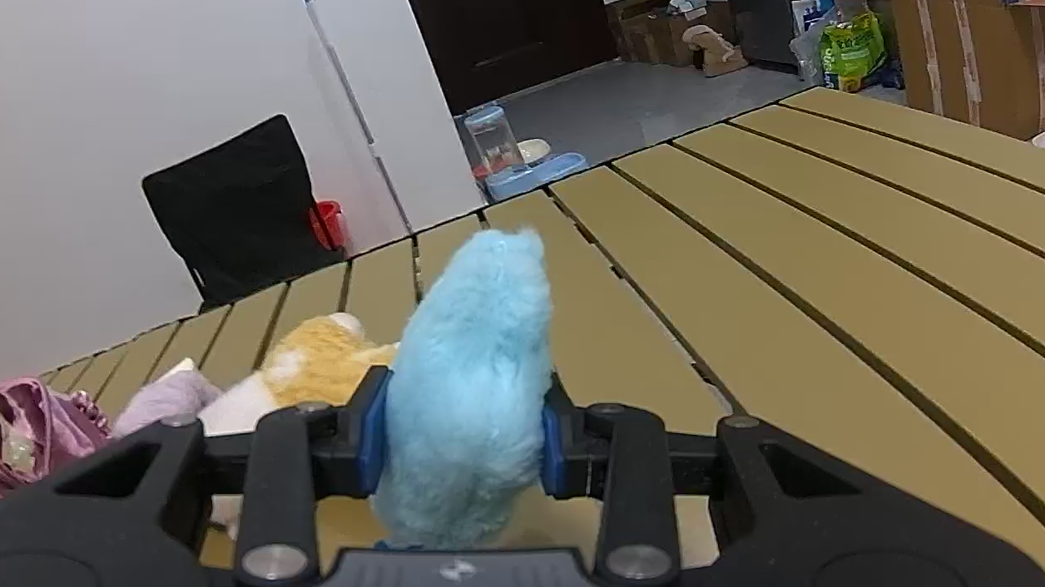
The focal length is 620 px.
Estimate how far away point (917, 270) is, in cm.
23.5
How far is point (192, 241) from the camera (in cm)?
123.7
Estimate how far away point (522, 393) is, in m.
0.112
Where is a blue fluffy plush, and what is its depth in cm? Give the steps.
Location: (472, 383)
Opposite edges: (388, 378), (544, 400)
Span in the image = √((544 - 388)² + (400 - 378)²) = 158 px
Actual span ≈ 3.1 cm
Distance = focal length × actual span / span in the image = 620 × 3.1 / 158 = 12.2 cm
